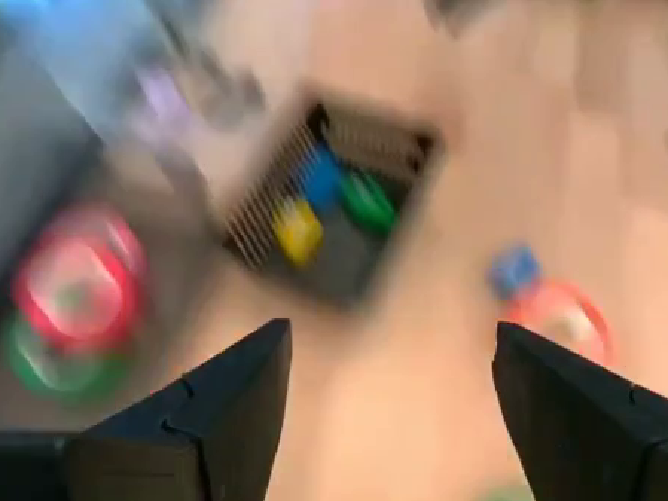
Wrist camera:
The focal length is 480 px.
**Where in the image do you see a red tape, and how far from the camera (in cm)? It may not be in the frame, in which case answer 'skip'.**
(x=78, y=287), 30cm

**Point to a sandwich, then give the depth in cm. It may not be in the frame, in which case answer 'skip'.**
skip

**Which sits in front relative to the camera, point (x=455, y=66) or point (x=631, y=390)?**
point (x=631, y=390)

